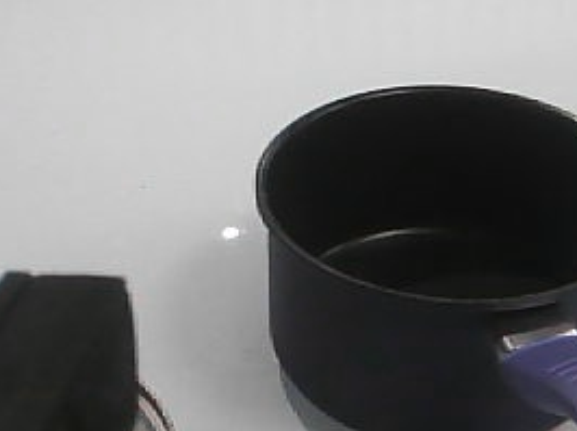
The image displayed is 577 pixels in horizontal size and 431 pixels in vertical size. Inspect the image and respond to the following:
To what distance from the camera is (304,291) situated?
0.422m

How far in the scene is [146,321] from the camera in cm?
51.5

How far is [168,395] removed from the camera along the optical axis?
0.476 meters

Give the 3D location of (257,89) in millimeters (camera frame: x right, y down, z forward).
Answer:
(-21, -83, 705)

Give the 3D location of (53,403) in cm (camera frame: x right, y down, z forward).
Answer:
(-1.8, 1.5, 9.0)

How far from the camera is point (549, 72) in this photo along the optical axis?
0.724 metres

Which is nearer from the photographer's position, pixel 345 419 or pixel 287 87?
pixel 345 419

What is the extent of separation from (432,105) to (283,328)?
0.136 meters

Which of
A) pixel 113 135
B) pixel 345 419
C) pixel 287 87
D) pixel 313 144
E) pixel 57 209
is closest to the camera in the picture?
pixel 345 419

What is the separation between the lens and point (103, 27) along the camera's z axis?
78.3 centimetres

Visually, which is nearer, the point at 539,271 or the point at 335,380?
the point at 335,380

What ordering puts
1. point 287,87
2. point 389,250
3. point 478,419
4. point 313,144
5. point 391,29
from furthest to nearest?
1. point 391,29
2. point 287,87
3. point 389,250
4. point 313,144
5. point 478,419

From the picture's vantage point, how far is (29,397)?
0.091 meters

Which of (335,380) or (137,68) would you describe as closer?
(335,380)

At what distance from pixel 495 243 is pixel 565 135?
0.076 m

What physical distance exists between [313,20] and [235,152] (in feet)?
0.644

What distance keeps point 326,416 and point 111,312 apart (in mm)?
367

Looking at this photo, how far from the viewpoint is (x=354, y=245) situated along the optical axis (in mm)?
546

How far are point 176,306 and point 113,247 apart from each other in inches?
2.40

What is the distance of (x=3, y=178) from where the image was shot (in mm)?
622

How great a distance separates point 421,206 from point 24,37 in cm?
35.6

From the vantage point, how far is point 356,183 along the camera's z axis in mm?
532

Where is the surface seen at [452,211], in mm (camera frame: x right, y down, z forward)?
(84, -2, 548)
